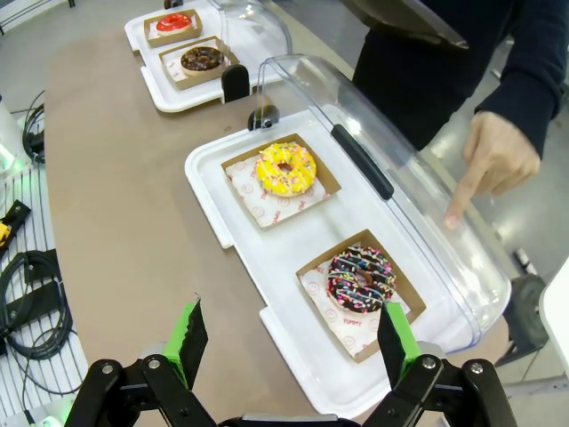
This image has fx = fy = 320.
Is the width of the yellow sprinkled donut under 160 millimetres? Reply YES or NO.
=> YES
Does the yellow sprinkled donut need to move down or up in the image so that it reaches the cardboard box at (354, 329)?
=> down
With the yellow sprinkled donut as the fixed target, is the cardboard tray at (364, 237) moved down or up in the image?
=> up
